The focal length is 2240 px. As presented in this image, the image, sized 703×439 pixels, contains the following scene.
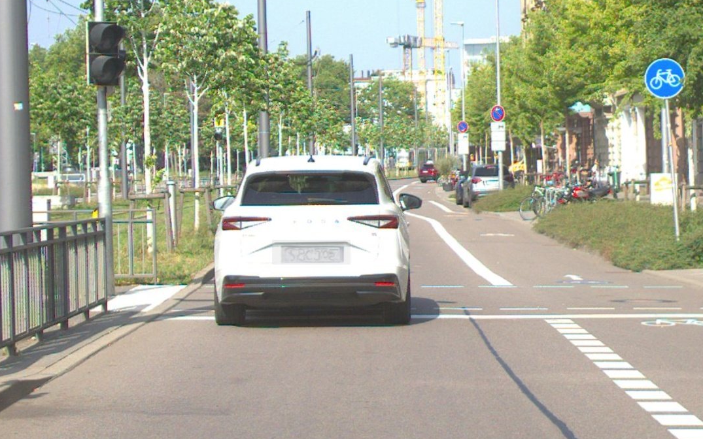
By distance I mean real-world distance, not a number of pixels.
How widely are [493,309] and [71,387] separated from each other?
869 centimetres

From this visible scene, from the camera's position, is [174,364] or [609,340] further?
[609,340]

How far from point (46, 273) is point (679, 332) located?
5.45 metres

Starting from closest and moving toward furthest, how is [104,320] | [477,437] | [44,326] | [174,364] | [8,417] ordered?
[477,437] < [8,417] < [174,364] < [44,326] < [104,320]

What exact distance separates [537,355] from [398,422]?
4.51 metres

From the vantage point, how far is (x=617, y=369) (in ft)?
52.2

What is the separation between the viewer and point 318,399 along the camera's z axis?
14.0 meters

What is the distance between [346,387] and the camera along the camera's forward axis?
14849mm

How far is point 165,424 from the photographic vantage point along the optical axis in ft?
41.8

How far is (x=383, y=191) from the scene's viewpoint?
64.8ft

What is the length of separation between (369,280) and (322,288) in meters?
0.42

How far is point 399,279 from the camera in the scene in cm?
1952

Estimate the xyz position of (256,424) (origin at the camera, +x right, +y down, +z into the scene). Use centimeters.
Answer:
(-54, 116, 1272)

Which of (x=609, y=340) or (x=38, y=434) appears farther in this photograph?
(x=609, y=340)

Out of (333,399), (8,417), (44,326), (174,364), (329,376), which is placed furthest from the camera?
(44,326)

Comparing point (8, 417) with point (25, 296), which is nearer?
point (8, 417)

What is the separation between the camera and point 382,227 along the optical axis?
19637 mm

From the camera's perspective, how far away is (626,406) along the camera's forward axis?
44.4 feet

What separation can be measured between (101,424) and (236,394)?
1.72 meters

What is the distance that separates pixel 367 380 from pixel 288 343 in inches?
130

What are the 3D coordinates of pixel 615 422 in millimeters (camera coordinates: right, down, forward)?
(1505, 1154, 12771)

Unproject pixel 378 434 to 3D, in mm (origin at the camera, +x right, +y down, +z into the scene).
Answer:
(149, 1168, 12292)

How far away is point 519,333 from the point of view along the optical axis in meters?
19.4
